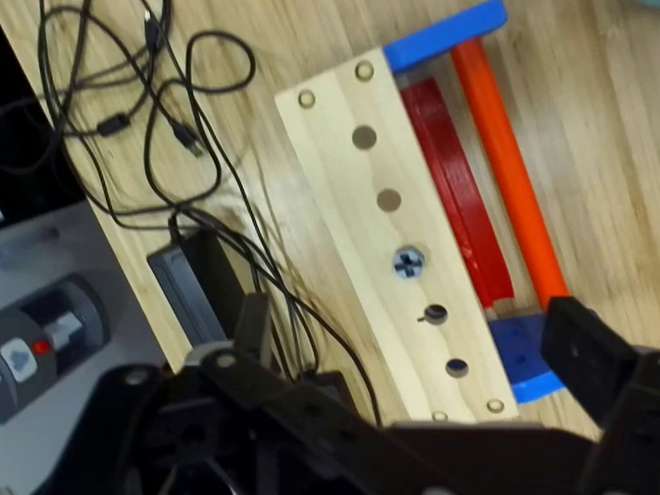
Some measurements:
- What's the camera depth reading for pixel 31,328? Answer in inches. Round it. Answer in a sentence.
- The camera is 24 in from pixel 31,328.
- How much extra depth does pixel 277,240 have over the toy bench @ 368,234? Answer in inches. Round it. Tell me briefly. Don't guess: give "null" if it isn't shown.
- Just about 6 in.
